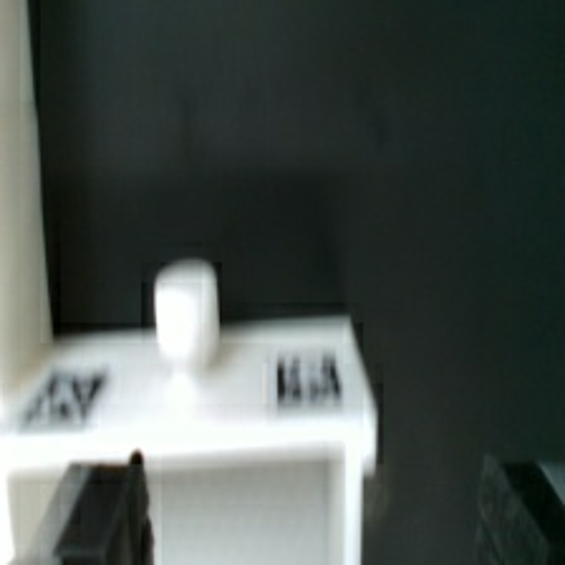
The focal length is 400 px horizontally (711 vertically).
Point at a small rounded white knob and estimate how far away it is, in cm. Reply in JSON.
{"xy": [185, 316], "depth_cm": 11.7}
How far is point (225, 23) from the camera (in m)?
0.13
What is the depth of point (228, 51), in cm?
13.5
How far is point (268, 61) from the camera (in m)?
0.14
